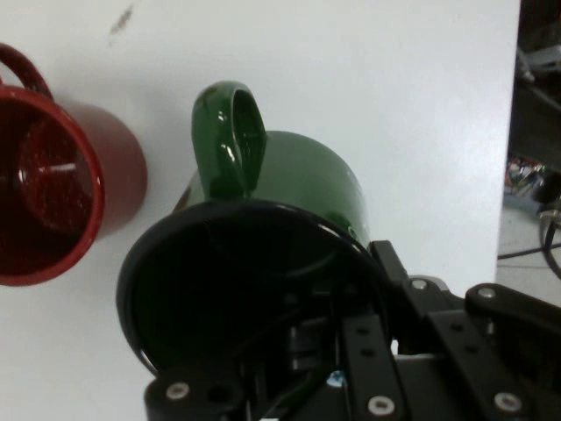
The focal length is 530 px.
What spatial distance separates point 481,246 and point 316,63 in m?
0.16

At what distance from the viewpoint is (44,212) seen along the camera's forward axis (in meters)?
0.33

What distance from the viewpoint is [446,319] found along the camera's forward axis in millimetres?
122

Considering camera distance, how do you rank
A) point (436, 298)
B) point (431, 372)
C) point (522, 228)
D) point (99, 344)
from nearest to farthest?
point (431, 372) < point (436, 298) < point (99, 344) < point (522, 228)

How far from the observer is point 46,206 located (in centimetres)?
33.3

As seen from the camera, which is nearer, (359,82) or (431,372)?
(431,372)

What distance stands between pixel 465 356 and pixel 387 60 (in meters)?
0.25

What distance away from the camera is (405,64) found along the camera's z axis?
32.2 cm

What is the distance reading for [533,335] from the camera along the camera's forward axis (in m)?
0.13

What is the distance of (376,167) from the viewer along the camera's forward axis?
1.089 ft

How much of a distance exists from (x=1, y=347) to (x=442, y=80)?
13.40 inches

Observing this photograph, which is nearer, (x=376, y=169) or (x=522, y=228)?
(x=376, y=169)

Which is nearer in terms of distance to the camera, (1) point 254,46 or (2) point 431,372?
(2) point 431,372

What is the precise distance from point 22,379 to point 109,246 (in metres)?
0.12

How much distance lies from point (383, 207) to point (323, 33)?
11.3cm

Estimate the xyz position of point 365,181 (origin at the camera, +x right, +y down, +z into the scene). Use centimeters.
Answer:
(5.3, -1.8, 33.4)

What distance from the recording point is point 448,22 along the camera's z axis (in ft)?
1.05

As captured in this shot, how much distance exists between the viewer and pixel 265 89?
1.071 feet

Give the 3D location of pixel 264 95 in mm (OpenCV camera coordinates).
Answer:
(-10, -71, 327)

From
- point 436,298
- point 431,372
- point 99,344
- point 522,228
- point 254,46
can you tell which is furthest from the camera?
point 522,228

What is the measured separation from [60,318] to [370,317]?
295 mm

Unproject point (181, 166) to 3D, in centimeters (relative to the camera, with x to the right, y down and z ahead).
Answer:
(-6.3, -2.8, 33.6)

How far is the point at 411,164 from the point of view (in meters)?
0.33
